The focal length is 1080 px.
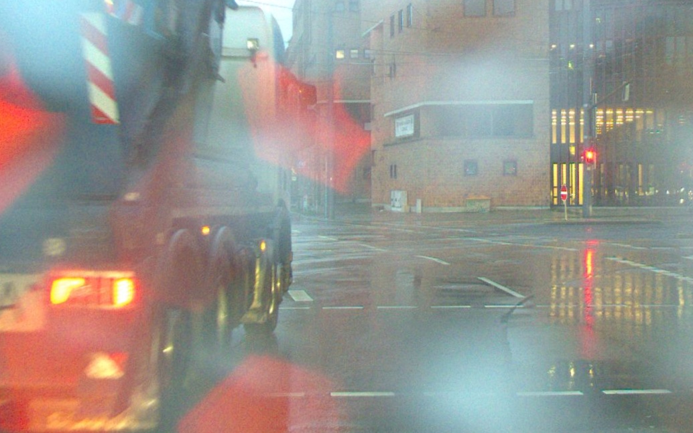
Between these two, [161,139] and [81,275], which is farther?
[161,139]

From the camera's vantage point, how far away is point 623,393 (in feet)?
26.5

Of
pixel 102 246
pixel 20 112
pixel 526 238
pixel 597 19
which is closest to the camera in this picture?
pixel 102 246

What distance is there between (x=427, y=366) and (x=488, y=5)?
58.7 m

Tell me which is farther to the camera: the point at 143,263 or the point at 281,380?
the point at 281,380

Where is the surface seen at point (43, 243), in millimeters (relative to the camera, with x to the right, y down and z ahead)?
(-1484, 124, 5486)

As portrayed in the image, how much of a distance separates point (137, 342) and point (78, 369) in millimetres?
290

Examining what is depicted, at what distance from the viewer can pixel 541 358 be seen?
31.8 feet

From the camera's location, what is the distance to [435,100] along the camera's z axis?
66.5 meters

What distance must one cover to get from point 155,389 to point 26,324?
73 cm

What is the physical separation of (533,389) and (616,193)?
57569mm

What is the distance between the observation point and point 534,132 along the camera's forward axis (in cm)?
6579

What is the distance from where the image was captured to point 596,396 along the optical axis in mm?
7927

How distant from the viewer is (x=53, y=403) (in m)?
5.39

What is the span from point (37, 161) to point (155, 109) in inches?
29.4

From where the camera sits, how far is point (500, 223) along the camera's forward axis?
217ft

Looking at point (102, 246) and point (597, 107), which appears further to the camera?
point (597, 107)

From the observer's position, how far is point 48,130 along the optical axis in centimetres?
624

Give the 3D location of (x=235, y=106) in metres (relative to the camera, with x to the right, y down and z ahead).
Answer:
(-1.06, -1.01, 10.52)

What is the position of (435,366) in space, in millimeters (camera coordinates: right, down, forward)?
(757, 1219, 9224)

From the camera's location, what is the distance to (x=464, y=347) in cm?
1033

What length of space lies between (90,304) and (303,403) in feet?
8.93

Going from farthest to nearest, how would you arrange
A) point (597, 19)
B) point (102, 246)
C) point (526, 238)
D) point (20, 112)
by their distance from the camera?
point (597, 19), point (526, 238), point (20, 112), point (102, 246)
